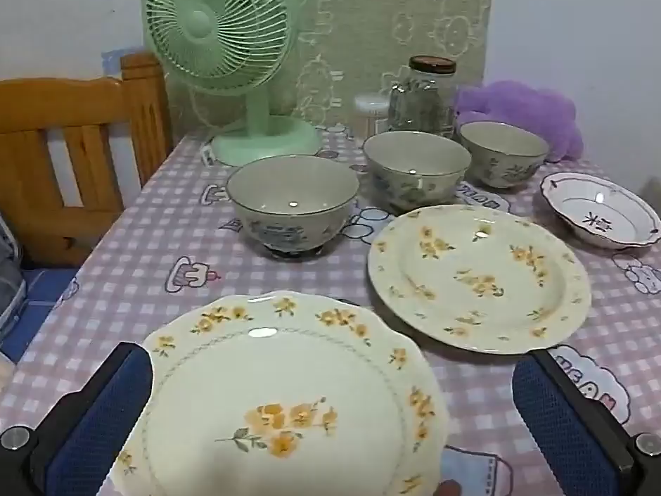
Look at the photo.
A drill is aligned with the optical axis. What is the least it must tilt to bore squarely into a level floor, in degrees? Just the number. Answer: 54
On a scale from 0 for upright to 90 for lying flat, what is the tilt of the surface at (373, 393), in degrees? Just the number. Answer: 70
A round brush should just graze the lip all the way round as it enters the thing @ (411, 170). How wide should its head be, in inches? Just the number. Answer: 4
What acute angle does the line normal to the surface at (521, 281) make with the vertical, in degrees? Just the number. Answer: 11
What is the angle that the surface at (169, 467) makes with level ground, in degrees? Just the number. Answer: 19
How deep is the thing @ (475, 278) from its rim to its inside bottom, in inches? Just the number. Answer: 1
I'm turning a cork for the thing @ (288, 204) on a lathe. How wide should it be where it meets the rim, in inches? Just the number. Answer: 5
